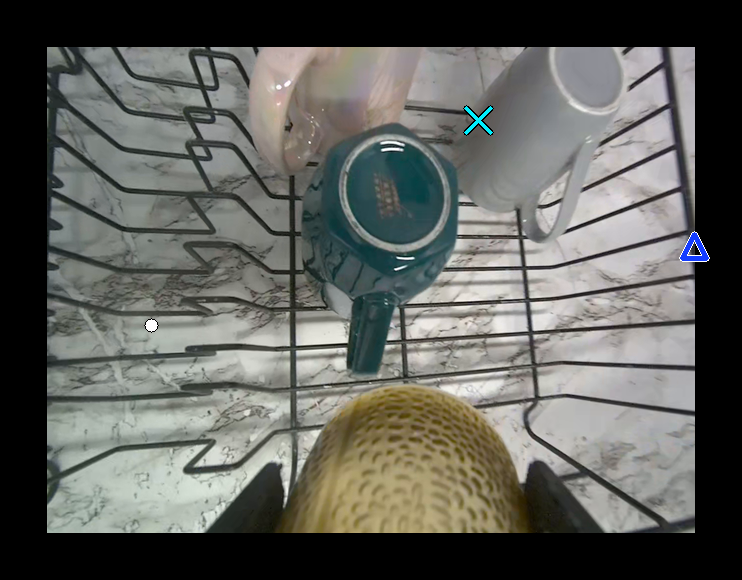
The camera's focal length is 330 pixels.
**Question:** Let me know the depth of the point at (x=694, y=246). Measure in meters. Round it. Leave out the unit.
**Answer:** 0.18

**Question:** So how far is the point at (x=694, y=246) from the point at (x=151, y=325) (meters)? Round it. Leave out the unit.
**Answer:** 0.36

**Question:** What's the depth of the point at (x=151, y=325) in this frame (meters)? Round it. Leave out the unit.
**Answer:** 0.25

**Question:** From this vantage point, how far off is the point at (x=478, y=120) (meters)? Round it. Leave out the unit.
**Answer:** 0.22

